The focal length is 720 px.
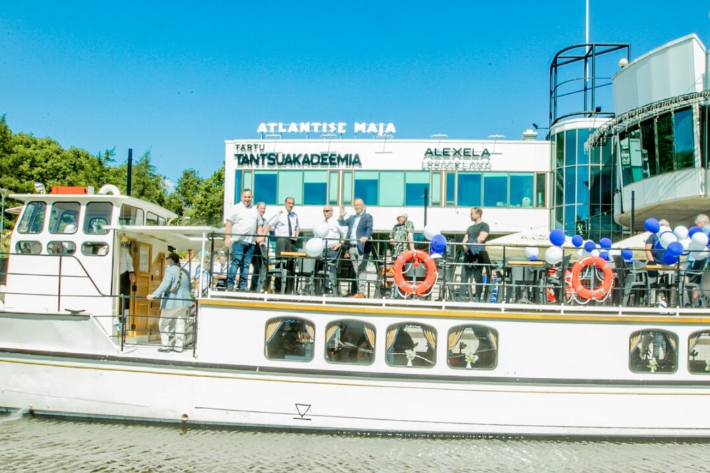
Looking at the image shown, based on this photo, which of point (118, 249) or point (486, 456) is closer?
point (486, 456)

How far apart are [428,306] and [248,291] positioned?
2998mm

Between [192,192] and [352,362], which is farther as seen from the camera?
[192,192]

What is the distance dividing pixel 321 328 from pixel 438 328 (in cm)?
188

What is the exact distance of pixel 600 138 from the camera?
3314 centimetres

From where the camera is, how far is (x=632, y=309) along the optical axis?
1133 cm

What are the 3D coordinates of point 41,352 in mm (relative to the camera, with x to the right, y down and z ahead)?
(-5007, 1893, 11724)

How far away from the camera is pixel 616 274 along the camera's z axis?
1233cm

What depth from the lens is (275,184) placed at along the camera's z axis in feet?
117

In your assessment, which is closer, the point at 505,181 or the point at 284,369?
the point at 284,369

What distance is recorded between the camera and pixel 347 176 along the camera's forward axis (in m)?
34.9

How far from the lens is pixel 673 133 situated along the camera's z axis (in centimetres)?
2865

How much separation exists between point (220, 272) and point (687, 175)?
70.9 ft

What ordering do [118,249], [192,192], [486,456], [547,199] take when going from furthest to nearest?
[192,192] > [547,199] > [118,249] > [486,456]

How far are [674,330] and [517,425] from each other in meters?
3.03

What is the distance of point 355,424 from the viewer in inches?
442

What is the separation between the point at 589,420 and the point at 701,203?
2038cm

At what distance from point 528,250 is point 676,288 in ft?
26.8

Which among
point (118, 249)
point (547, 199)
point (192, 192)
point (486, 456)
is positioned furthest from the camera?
point (192, 192)

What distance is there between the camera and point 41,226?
1309cm

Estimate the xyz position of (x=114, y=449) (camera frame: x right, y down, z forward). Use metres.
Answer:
(-3.35, 3.00, 10.01)

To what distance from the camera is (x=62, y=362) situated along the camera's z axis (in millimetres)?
11733

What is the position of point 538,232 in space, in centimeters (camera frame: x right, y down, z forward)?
(452, -6, 1740)
